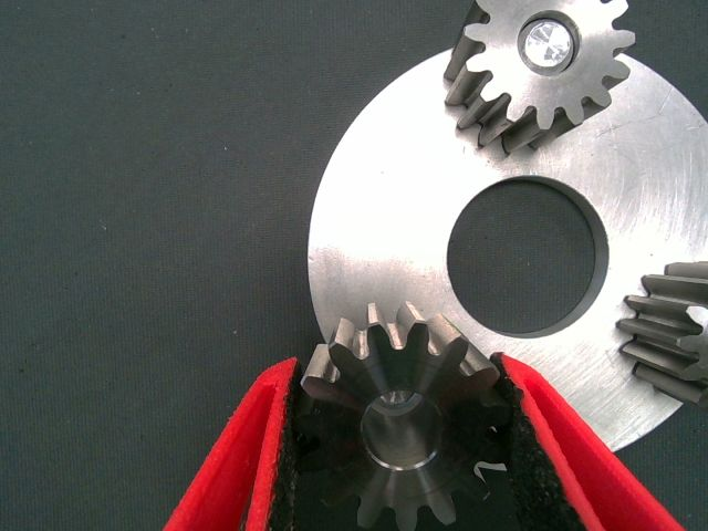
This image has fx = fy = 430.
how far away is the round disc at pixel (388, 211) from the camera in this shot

roughly 5.1 inches

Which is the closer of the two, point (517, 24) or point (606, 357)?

point (517, 24)

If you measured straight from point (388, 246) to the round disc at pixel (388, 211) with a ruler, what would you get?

roughly 0.4 inches

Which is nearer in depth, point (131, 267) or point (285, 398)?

point (285, 398)

